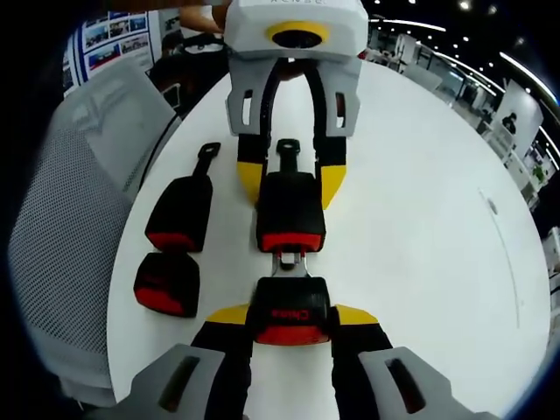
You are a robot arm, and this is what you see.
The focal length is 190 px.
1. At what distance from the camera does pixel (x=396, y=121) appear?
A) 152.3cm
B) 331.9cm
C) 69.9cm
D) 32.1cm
D) 32.1cm
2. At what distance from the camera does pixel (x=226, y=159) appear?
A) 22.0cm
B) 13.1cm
A) 22.0cm
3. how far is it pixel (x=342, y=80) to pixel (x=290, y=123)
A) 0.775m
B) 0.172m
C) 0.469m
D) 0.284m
B) 0.172m
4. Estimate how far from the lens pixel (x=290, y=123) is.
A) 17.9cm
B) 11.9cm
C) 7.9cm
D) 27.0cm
D) 27.0cm
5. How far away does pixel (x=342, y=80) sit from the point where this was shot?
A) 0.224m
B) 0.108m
B) 0.108m
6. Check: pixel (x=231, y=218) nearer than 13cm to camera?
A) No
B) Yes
A) No
